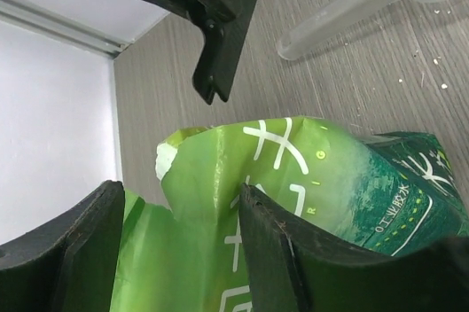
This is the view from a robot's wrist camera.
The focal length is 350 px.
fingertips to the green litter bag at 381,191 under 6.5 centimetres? Nope.
